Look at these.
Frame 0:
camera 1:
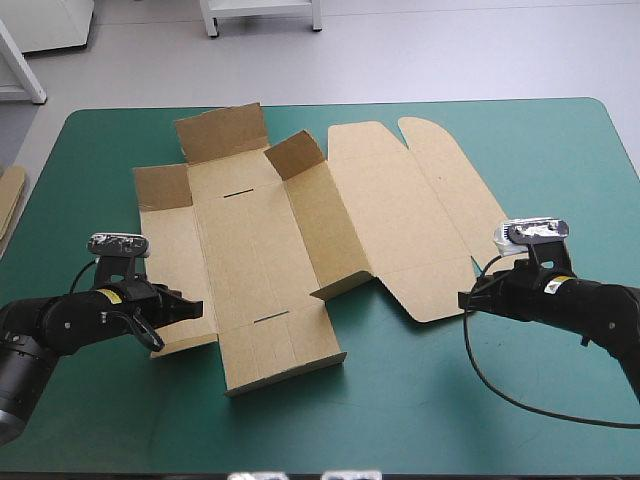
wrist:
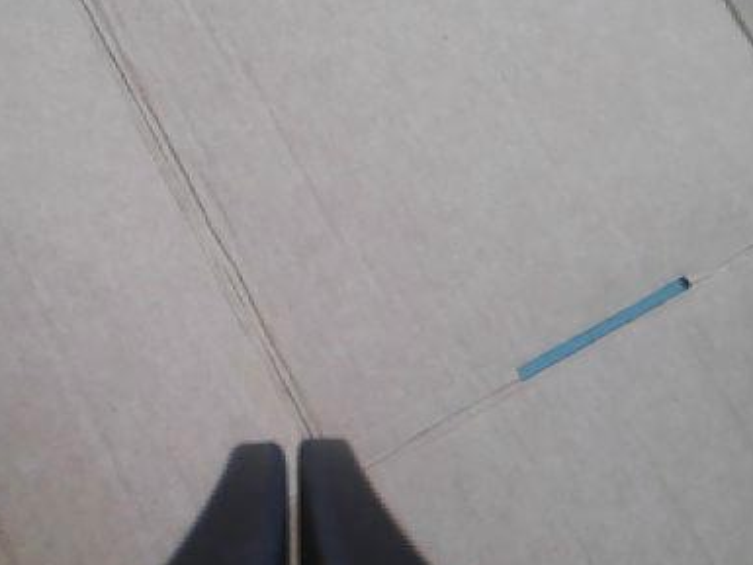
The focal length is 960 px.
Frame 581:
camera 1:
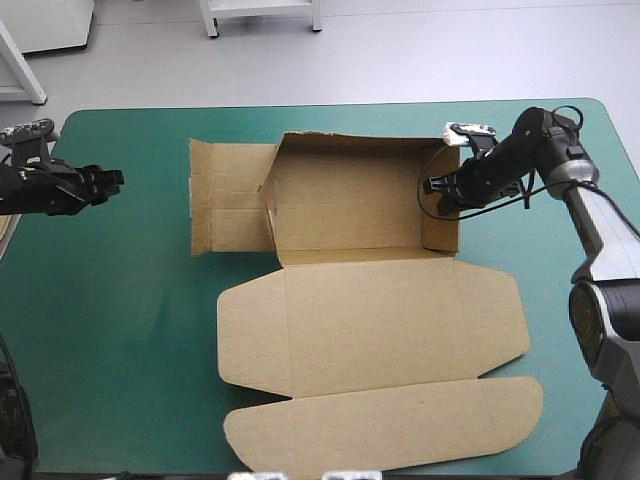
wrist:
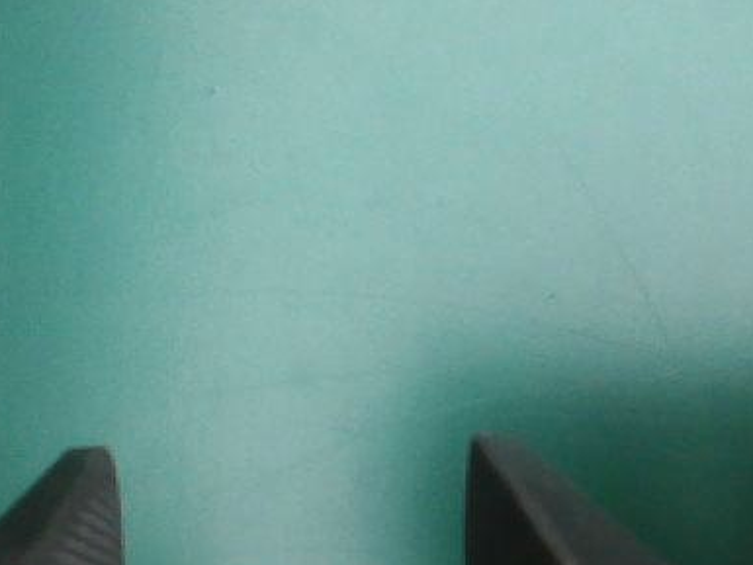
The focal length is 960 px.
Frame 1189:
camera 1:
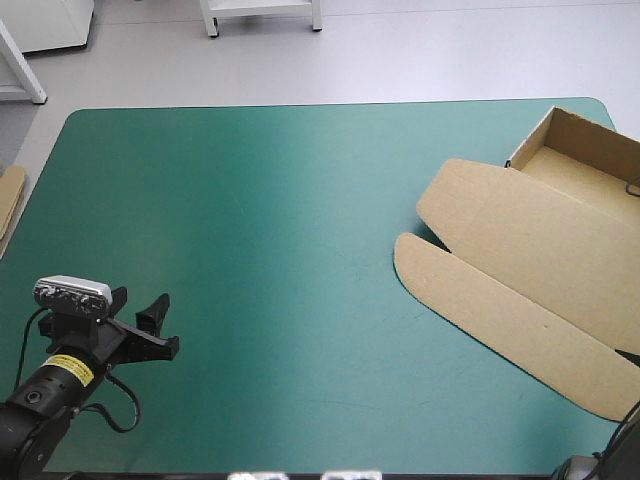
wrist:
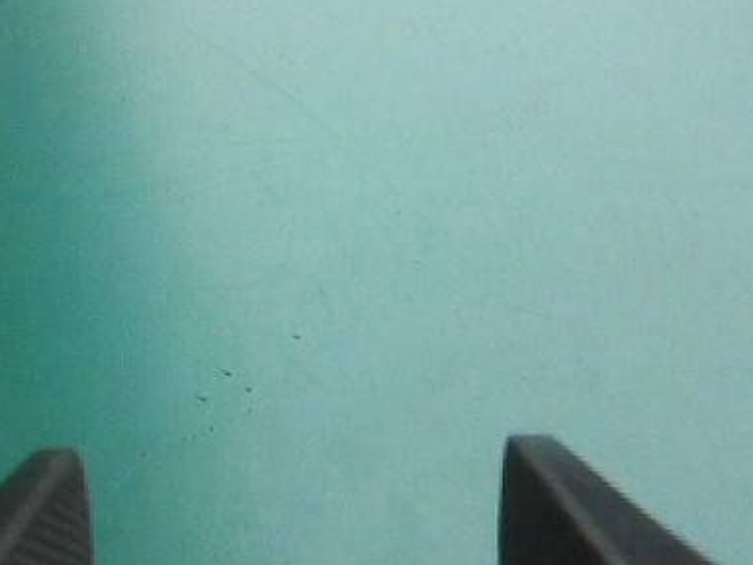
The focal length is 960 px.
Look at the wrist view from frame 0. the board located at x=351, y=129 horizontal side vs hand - right
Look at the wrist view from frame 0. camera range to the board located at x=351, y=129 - 11 in
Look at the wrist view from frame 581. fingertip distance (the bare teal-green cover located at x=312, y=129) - 10 in
